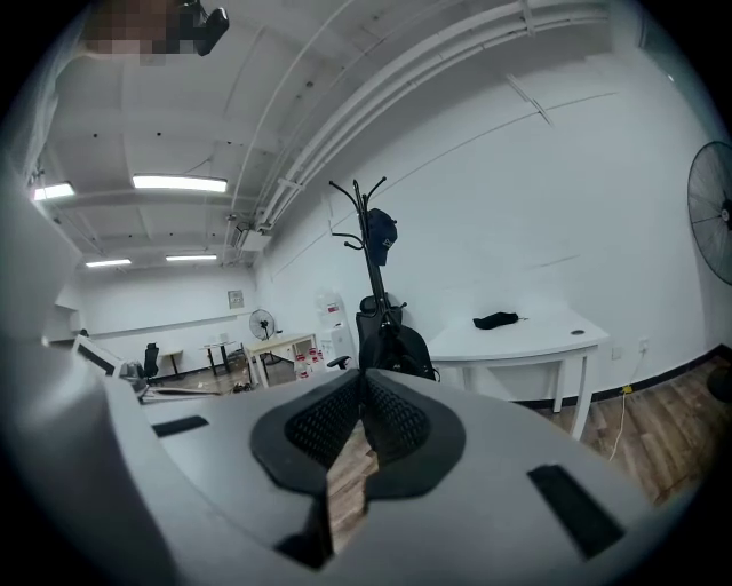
Input: distance from camera to the point at (308, 324)? Tell me briefly.
Output: It's roughly 2.77 m from the lens.
Input: What distance is the point at (263, 318) from the camera at? Tell me briefly.
Output: About 3.91 m from the camera.
Input: Looking at this photo, what's the depth of the point at (326, 230)? Tell me briefly.
Output: About 2.26 m from the camera.
Input: Range to the point at (333, 313)? Tell me briefly.
Output: The point at (333, 313) sits about 2.04 m away.
